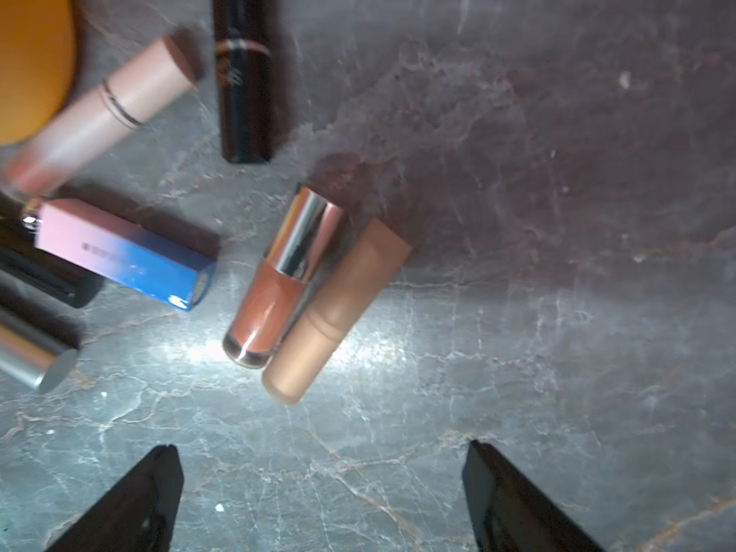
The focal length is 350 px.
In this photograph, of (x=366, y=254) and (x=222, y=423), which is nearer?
(x=366, y=254)

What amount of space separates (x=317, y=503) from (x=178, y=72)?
0.656ft

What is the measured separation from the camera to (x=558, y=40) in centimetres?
13.8

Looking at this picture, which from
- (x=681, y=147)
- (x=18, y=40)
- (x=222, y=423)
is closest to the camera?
(x=18, y=40)

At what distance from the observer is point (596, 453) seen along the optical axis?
0.182 metres

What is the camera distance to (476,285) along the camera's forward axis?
16.0 centimetres

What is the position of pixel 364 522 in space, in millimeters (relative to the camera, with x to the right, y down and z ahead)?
(-3, 123, 189)

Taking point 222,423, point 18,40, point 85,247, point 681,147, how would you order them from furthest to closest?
point 222,423 → point 681,147 → point 85,247 → point 18,40

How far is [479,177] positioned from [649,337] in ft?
0.325

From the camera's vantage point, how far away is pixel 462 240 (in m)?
0.155

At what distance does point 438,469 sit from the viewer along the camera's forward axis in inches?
7.17

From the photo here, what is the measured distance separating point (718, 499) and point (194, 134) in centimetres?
28.6

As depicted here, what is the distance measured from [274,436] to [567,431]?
140 millimetres

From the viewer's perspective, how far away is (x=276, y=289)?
136mm

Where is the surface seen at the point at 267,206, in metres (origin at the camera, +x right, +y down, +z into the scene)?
(-0.045, -0.028, 0.148)

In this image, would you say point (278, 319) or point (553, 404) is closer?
point (278, 319)

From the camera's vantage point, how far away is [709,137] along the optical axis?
0.490 ft

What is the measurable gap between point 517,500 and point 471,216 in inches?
3.94

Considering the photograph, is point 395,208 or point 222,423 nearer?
point 395,208

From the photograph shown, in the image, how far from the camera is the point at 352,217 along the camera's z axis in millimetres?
151

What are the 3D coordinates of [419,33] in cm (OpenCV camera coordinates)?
(1.9, -8.6, 13.5)

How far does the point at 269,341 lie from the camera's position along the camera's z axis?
142mm

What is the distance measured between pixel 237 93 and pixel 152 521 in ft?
0.415
